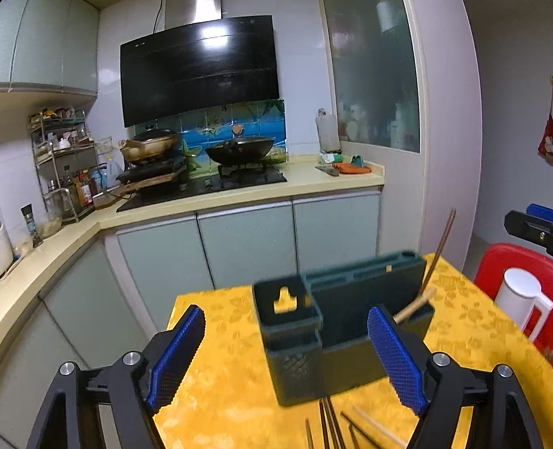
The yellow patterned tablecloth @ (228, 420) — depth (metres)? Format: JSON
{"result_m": 0.245}
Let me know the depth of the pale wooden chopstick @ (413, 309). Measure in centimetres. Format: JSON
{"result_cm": 21.3}
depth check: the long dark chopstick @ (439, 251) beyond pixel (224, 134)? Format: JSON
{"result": false}
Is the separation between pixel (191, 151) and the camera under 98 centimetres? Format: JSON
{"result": false}
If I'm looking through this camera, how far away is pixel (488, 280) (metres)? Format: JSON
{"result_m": 0.586}
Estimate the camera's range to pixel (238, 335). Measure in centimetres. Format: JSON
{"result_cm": 39.7}
